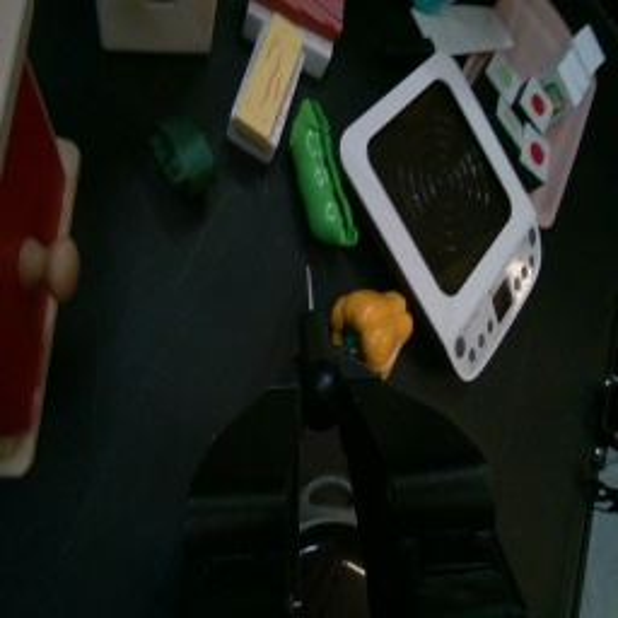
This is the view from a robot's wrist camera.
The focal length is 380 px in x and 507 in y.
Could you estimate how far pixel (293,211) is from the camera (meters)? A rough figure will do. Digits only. 0.26
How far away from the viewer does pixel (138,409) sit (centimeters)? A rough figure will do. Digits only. 21
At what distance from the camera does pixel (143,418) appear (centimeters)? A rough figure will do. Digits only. 21
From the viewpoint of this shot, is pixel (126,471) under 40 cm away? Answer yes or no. Yes.
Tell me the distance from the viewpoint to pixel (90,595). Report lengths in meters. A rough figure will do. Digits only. 0.19
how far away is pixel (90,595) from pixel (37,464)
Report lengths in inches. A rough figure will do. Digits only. 2
